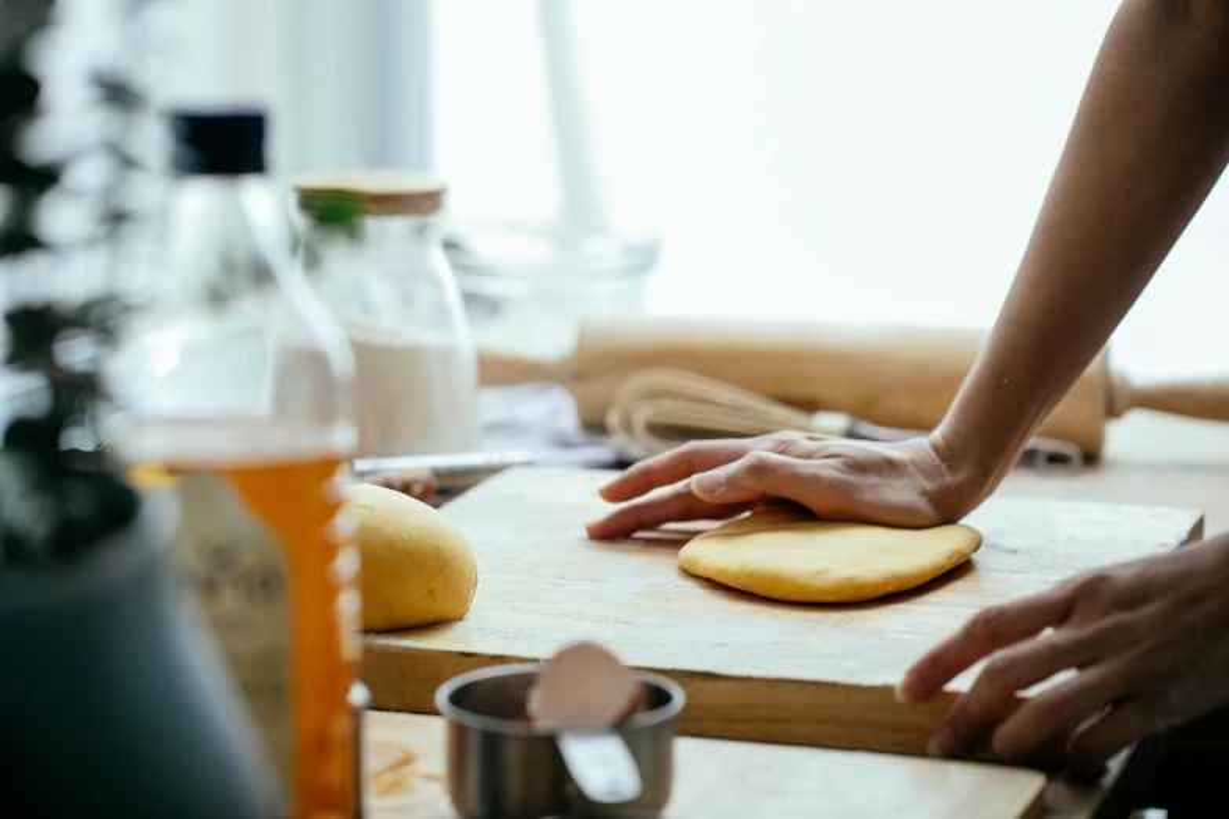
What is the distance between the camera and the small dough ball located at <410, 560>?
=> 1.23m
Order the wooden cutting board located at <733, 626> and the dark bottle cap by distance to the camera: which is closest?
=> The dark bottle cap
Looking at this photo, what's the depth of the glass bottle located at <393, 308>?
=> 1.60m
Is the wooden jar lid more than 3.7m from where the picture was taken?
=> No
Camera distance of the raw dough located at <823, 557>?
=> 1.35m
